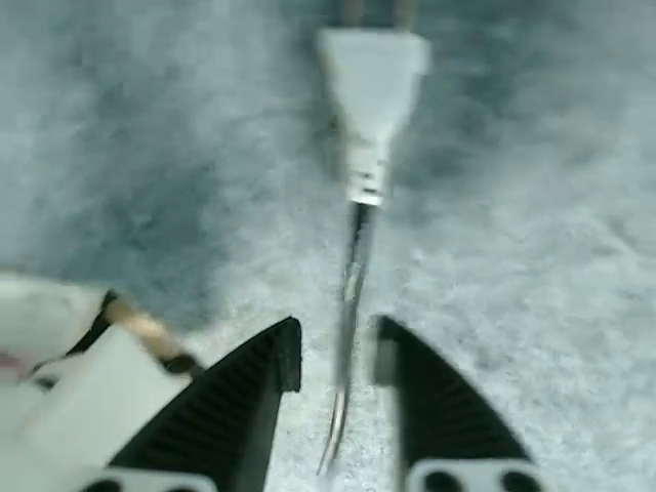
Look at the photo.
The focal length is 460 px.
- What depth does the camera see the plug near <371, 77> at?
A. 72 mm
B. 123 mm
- B
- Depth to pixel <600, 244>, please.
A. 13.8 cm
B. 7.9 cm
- A
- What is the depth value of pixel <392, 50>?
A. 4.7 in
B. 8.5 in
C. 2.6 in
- A
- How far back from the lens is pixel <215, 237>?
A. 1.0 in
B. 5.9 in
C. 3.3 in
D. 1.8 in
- B
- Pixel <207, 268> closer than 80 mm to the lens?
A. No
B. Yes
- A
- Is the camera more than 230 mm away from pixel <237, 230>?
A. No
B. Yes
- A
